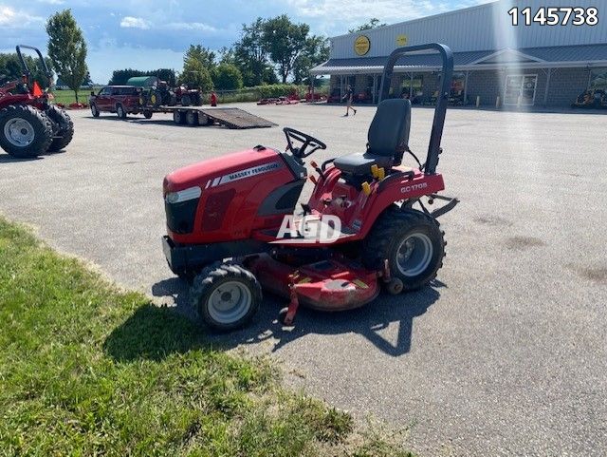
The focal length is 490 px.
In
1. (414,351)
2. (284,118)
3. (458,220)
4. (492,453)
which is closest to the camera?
(492,453)

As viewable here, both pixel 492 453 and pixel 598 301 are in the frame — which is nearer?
pixel 492 453

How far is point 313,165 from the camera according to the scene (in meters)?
4.67

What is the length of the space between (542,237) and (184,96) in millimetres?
24980

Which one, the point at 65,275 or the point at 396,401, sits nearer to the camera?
the point at 396,401

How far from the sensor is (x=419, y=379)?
308 cm

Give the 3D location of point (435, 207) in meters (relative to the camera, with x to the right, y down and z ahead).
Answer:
(1.90, -0.30, 6.98)

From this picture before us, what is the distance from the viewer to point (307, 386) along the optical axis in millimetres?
3037

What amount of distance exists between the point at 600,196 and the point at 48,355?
793cm

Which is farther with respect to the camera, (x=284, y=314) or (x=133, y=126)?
(x=133, y=126)

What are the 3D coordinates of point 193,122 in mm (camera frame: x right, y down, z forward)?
(-4558, -4419, 20188)

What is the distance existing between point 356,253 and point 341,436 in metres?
2.02

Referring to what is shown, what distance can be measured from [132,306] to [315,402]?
1914mm

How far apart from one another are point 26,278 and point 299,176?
8.89ft

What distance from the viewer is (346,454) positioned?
2.46 m

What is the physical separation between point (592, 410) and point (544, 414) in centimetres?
28

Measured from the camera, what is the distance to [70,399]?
9.18 feet

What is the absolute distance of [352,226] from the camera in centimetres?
417

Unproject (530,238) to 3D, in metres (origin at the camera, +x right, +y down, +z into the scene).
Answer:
(2.70, 0.12, 5.76)

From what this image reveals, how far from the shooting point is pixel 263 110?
102 feet

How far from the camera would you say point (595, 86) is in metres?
28.2

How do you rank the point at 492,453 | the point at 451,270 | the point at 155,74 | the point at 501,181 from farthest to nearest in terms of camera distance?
the point at 155,74 → the point at 501,181 → the point at 451,270 → the point at 492,453

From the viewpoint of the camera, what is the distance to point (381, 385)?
9.92ft
